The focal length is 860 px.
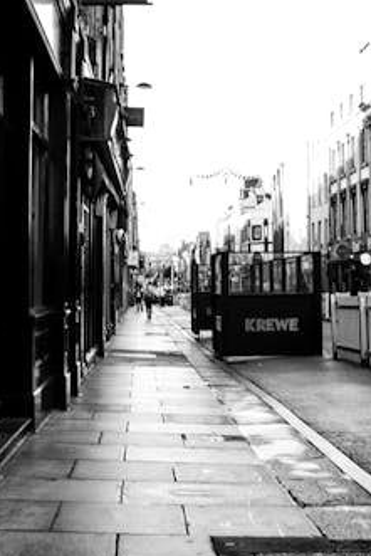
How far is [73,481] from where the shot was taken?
625 cm

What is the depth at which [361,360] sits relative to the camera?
1549cm

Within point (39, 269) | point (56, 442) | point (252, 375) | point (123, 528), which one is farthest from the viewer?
point (252, 375)

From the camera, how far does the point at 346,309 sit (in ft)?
54.0

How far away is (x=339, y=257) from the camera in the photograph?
38.7 meters

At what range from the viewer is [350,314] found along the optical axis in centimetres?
1629

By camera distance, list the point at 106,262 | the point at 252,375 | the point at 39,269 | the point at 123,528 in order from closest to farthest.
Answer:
1. the point at 123,528
2. the point at 39,269
3. the point at 252,375
4. the point at 106,262

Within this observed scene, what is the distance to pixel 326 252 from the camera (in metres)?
54.0

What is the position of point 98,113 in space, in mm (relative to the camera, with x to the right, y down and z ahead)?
(-1211, -2286, 11784)

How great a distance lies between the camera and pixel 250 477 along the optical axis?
6421 millimetres

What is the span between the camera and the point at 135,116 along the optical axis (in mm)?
24796

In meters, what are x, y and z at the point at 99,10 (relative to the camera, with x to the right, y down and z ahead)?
(-1.79, -5.56, 17.52)

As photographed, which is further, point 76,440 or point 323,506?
point 76,440

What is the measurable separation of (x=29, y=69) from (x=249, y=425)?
13.9 feet

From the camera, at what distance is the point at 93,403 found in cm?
1050

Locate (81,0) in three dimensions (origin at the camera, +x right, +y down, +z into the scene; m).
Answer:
(-1.44, -3.83, 11.61)

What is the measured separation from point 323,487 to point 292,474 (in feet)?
1.63

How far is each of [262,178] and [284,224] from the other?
854 centimetres

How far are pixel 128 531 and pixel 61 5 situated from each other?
6.69 meters

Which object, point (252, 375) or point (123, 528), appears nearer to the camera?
point (123, 528)

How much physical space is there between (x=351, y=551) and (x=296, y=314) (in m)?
13.0

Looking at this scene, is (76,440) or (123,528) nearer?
(123,528)

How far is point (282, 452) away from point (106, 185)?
1331 cm
